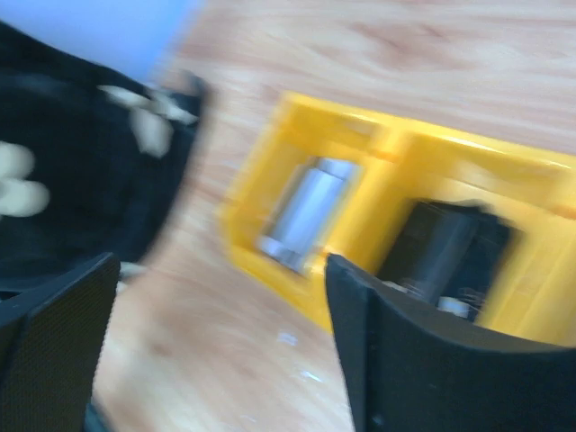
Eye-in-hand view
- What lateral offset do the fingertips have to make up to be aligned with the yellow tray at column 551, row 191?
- right by 20 centimetres
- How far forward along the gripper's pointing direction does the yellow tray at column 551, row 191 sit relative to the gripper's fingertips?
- 8 centimetres
